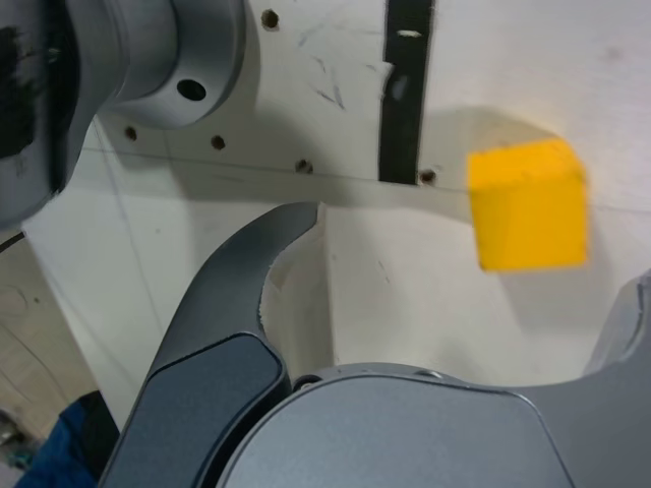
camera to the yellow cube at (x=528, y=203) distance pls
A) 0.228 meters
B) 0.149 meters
B
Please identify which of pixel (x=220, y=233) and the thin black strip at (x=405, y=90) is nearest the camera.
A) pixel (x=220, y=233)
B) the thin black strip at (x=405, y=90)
B
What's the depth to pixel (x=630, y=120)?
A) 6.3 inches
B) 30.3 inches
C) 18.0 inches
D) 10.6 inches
A
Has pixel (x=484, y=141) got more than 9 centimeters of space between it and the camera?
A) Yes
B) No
A
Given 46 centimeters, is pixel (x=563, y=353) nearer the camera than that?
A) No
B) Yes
B
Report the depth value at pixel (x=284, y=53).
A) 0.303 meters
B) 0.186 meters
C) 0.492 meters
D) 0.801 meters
B
